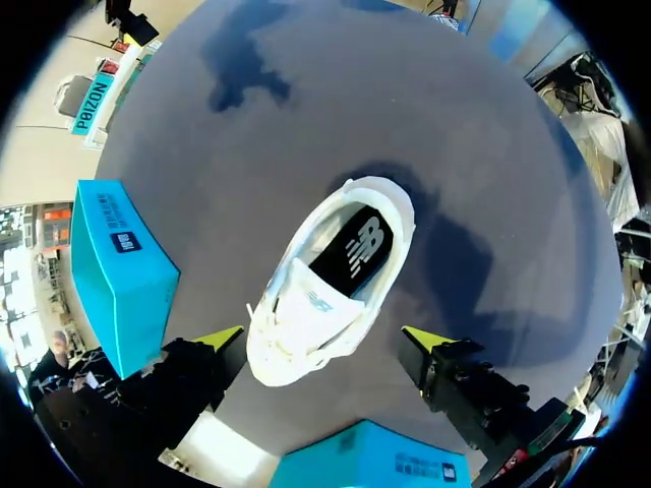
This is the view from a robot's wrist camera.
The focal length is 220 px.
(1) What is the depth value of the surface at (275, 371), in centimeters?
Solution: 18.2
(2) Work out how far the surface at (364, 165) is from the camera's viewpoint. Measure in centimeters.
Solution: 23.5
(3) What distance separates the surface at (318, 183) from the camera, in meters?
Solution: 0.249
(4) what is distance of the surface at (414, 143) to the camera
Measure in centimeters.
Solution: 21.9
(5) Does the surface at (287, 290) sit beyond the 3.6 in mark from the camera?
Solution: Yes.
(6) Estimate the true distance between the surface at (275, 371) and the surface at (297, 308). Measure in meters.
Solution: 0.084
